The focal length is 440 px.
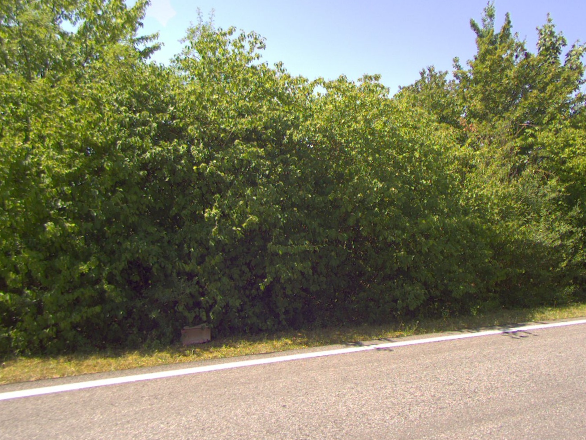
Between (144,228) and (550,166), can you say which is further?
(550,166)

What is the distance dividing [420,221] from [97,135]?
484 cm

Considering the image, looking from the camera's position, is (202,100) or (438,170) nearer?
(202,100)

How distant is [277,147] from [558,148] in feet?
28.6

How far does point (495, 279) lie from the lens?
1083cm

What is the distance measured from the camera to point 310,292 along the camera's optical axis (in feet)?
25.0

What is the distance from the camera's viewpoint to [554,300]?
10.5m

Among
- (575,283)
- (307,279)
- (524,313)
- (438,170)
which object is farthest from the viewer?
(575,283)

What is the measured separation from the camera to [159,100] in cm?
660

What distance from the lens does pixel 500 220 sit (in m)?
10.5

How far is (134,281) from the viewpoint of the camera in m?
7.10

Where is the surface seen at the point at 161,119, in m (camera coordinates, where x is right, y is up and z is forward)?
(-1.89, 1.37, 6.21)

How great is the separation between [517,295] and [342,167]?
228 inches

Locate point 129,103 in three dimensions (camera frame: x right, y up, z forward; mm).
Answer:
(-2525, 1713, 6650)

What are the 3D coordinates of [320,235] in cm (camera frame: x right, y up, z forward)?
(41, -22, 673)

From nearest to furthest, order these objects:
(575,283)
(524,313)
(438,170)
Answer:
(524,313) → (438,170) → (575,283)

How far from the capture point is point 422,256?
8.29 metres

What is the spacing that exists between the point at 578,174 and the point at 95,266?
12.3m

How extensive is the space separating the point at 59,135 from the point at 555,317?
25.7ft

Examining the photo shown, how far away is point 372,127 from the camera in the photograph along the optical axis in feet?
26.3

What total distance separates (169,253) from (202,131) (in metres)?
1.72

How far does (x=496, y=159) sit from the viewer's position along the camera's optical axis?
11.4 metres
